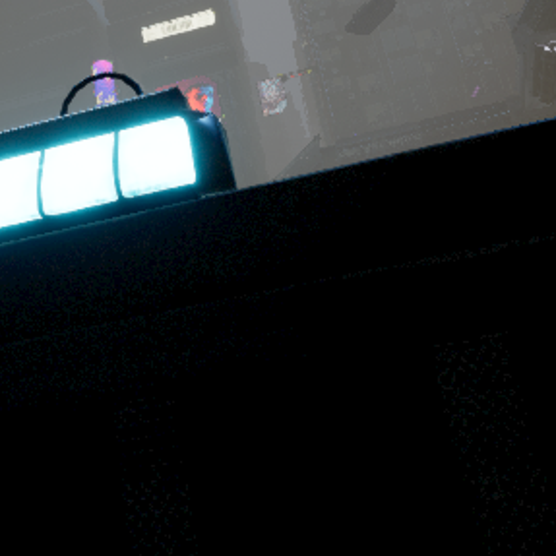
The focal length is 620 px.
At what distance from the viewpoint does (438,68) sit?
55290 millimetres

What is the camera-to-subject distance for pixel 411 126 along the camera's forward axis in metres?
44.3

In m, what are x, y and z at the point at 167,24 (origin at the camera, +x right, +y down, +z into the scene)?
(-10.96, -25.20, 57.63)

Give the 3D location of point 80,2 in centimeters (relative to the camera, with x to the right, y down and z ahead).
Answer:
(-2122, -2946, 6115)

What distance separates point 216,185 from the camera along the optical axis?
2.08 meters

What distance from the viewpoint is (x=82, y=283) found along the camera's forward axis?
206cm

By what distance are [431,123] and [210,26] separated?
84.2 feet

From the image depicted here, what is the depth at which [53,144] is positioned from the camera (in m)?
2.13

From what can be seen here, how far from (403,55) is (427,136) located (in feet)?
45.2

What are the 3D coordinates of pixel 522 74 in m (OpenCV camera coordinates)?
(16.28, -13.77, 41.27)

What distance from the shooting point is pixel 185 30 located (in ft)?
190

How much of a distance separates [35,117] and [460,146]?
65.8m

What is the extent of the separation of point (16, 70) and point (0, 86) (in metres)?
2.34

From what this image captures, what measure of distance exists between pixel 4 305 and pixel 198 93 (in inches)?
2221

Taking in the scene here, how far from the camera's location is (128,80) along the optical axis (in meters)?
2.20

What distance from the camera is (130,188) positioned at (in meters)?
2.01

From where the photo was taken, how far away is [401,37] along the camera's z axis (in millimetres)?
54544
